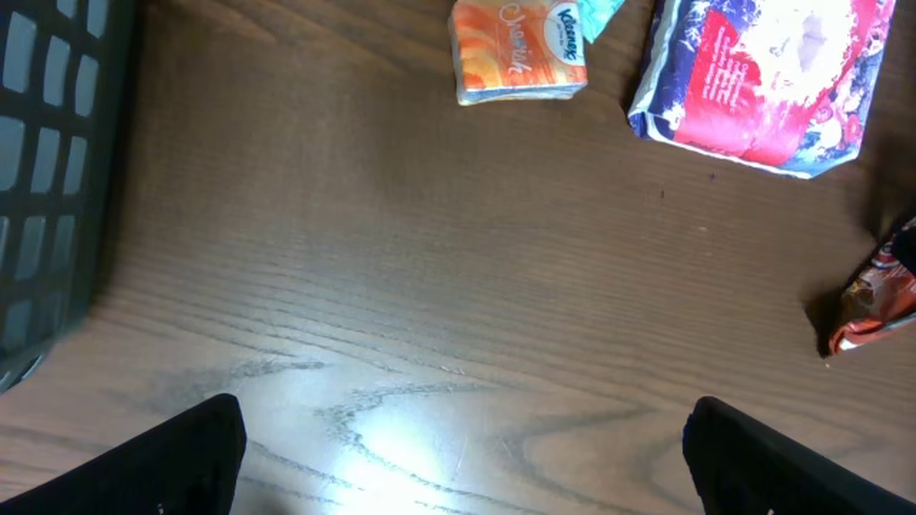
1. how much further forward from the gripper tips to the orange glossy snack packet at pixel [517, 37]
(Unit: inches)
8.4 inches
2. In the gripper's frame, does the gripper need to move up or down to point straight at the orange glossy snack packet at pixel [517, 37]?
Up
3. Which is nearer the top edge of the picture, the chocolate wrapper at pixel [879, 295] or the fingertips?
The chocolate wrapper at pixel [879, 295]
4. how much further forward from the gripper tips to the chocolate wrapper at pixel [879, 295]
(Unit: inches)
8.1 inches
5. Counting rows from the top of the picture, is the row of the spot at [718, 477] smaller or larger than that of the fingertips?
Larger
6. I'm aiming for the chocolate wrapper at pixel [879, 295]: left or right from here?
Right
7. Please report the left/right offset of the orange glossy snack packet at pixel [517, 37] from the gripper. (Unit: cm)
3.1 centimetres to the right
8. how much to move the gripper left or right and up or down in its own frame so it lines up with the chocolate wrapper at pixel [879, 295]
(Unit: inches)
11.4 inches to the right, then 3.6 inches down
